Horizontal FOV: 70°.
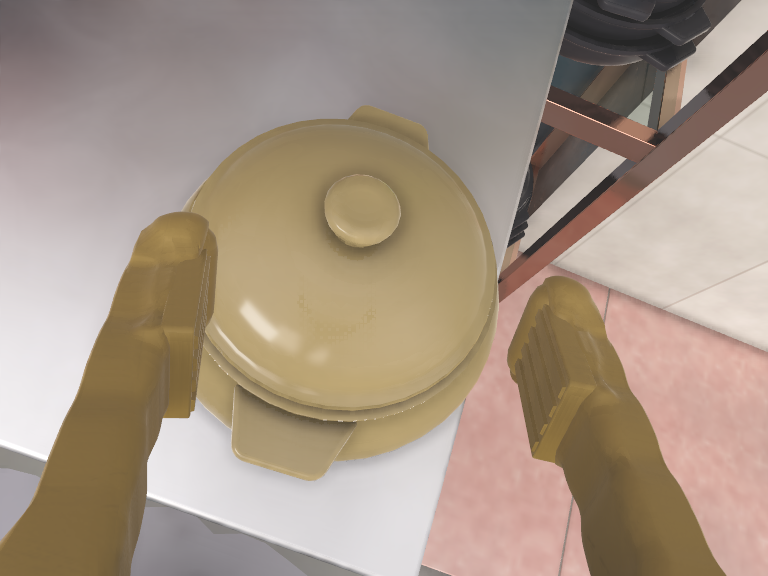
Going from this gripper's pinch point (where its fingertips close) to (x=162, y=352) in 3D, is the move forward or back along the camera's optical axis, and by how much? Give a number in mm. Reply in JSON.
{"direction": "back", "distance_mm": 44}

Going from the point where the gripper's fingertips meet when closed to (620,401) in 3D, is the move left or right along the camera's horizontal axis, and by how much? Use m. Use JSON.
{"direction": "right", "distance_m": 0.048}

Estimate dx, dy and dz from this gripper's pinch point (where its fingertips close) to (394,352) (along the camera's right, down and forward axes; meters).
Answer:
(0.007, 0.024, 0.093)

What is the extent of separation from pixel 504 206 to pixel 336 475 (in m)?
0.205

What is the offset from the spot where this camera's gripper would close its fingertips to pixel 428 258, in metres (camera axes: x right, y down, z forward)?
(0.022, -0.016, 0.101)

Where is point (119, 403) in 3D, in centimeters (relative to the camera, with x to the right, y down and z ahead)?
(-3.8, 1.7, 7.9)

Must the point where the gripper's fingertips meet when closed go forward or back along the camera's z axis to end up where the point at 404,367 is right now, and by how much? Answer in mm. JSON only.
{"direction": "forward", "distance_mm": 96}

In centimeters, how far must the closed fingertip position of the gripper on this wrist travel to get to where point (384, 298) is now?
9.0

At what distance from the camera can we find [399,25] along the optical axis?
0.406m

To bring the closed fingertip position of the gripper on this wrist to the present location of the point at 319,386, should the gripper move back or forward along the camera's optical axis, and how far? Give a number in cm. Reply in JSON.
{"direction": "forward", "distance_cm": 9.1}

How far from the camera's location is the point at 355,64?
1.265ft

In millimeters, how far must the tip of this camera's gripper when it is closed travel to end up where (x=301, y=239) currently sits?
98

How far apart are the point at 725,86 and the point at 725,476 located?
40.41 inches

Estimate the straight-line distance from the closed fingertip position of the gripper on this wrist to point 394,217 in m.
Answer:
0.087

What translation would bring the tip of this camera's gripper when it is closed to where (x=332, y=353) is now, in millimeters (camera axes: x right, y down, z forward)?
(-18, 24, 87)

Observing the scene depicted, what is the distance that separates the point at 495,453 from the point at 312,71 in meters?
0.961

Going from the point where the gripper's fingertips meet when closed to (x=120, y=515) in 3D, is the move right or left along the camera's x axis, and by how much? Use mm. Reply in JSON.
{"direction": "left", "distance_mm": 29}

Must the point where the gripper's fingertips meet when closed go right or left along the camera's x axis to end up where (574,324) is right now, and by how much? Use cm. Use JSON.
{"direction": "right", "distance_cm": 4.6}

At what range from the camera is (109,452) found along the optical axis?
7.0 centimetres

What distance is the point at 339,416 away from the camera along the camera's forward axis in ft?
0.767
